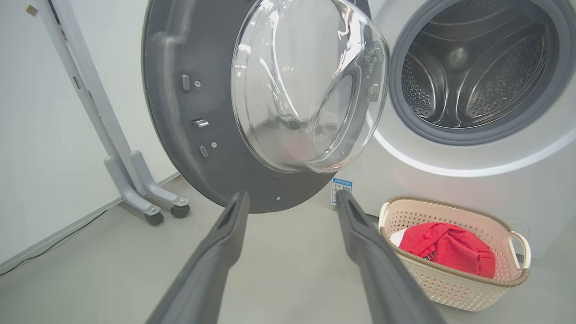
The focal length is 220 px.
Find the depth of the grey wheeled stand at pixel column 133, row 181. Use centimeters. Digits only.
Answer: 67.5
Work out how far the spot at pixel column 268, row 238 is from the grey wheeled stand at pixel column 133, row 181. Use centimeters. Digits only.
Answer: 45.1
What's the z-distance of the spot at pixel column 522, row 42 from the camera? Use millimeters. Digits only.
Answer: 422
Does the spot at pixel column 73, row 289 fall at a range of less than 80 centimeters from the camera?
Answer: Yes.
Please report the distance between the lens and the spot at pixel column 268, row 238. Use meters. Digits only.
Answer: 0.623
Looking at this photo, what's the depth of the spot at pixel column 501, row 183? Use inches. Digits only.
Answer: 19.4
